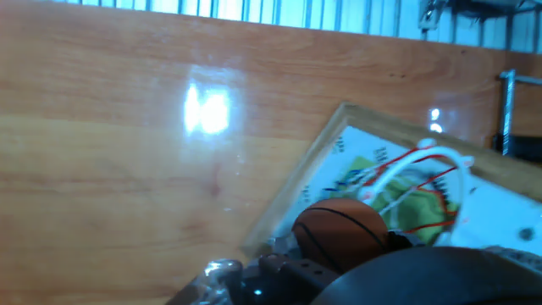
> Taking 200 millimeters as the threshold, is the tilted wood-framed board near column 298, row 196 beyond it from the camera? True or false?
True
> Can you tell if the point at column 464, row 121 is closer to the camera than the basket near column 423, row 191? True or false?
False
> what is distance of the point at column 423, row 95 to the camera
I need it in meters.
About 0.581 meters
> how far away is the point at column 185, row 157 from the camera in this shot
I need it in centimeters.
About 54.8 centimeters
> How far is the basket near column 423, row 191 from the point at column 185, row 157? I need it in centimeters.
About 32.0 centimeters
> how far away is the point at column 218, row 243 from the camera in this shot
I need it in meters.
About 0.552 meters
